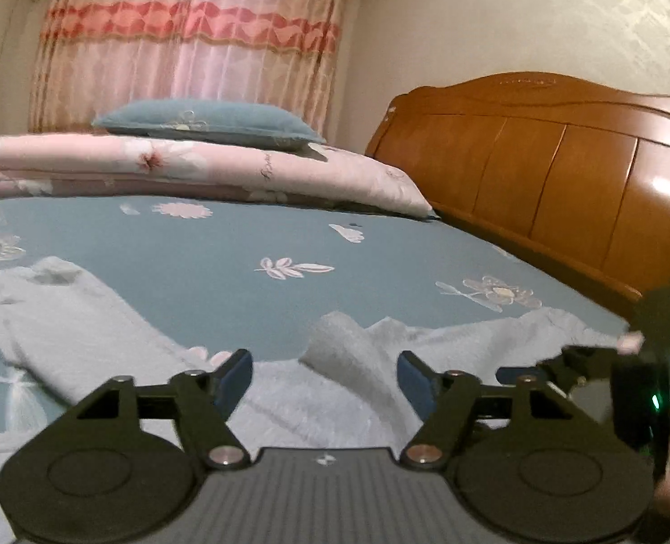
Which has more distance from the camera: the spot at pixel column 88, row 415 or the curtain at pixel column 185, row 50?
The curtain at pixel column 185, row 50
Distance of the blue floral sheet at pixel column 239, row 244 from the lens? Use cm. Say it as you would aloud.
Fifty-eight centimetres
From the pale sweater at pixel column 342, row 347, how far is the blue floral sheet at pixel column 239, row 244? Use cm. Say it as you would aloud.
Thirty-eight centimetres
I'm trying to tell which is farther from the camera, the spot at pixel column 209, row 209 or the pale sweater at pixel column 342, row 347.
The spot at pixel column 209, row 209
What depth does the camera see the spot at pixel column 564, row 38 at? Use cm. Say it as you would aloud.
Seventy-nine centimetres
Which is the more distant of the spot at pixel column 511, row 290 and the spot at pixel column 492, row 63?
The spot at pixel column 492, row 63
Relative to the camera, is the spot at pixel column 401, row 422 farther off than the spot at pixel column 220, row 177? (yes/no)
No
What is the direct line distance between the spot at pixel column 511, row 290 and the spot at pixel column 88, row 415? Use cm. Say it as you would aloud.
Sixty-nine centimetres
